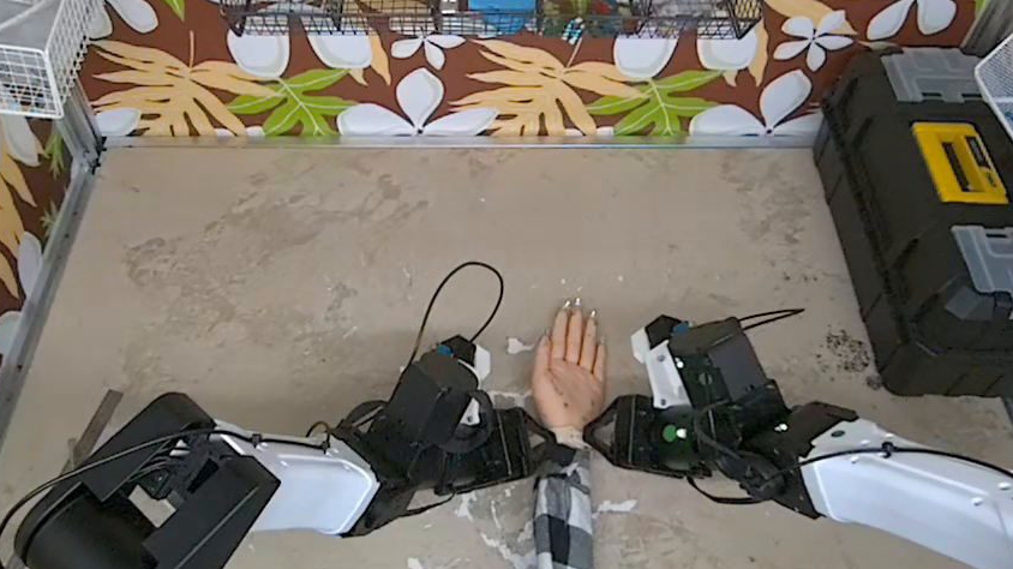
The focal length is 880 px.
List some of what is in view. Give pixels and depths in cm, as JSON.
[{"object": "metal ruler tool", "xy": [82, 448], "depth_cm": 95.0}, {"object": "black yellow tool case", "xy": [967, 279], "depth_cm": 86.9}]
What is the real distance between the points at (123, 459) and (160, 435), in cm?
3.0
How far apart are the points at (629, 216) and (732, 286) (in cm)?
16.0
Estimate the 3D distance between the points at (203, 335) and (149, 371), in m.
0.07
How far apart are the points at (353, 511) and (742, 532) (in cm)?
44.4
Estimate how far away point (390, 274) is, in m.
1.09
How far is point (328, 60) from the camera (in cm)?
117.3
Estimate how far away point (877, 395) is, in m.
0.99
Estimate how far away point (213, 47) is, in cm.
115.3
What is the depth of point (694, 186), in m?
1.20
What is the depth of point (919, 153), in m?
0.98
